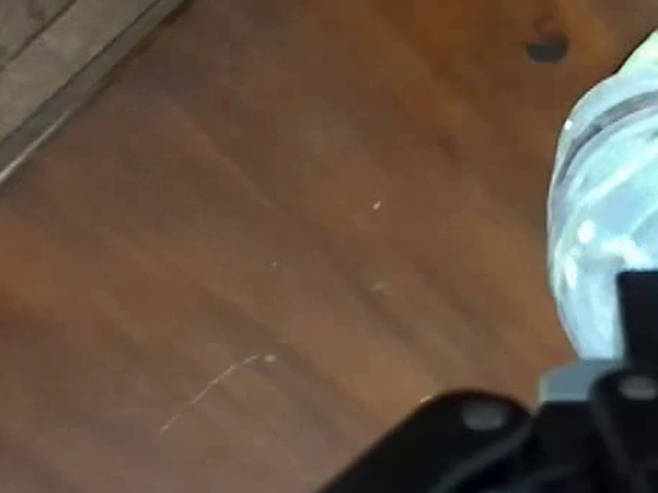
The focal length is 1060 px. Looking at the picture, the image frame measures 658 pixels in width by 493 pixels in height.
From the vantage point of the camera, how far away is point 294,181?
0.496 m

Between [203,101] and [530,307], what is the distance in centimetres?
17.6

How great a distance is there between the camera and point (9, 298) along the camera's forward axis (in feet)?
1.707

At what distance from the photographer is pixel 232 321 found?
0.515m

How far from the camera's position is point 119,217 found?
1.662 ft

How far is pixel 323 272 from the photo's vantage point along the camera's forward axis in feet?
1.658

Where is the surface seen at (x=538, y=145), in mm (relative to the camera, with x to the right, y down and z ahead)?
(96, -47, 481)

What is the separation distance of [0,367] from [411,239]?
0.639ft

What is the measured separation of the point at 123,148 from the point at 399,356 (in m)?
0.156

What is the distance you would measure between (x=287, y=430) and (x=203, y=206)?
11.5cm

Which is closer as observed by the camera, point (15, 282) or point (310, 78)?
point (310, 78)

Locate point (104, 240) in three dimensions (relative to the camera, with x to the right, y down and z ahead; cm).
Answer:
(-9.7, -0.3, 51.0)

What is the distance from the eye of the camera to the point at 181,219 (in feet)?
1.654

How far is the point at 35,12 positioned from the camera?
130.1cm

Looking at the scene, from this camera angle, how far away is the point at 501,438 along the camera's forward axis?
0.378 ft

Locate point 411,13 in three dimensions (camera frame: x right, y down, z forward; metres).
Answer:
(0.037, -0.103, 0.472)

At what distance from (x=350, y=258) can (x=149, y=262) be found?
90 mm

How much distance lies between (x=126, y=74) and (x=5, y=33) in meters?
0.880

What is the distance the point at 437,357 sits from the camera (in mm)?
512
